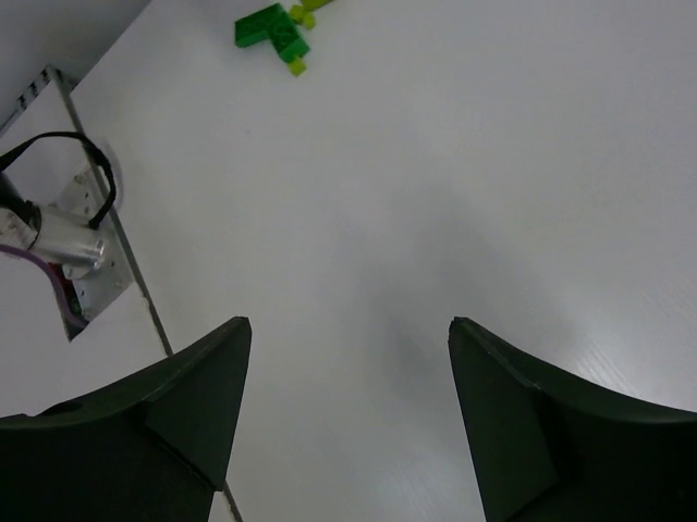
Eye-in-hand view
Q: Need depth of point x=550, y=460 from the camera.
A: around 75 mm
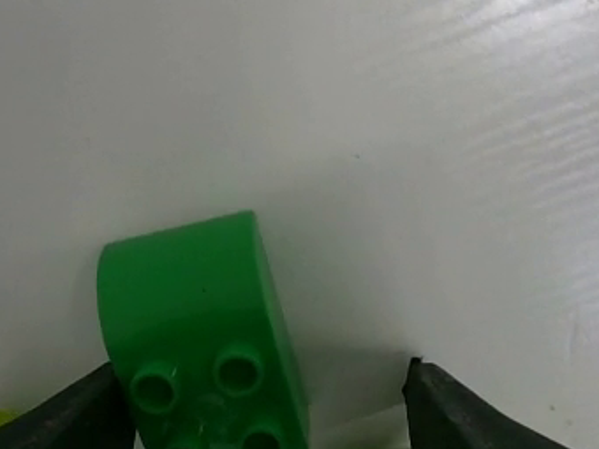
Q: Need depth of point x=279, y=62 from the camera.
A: around 127 mm
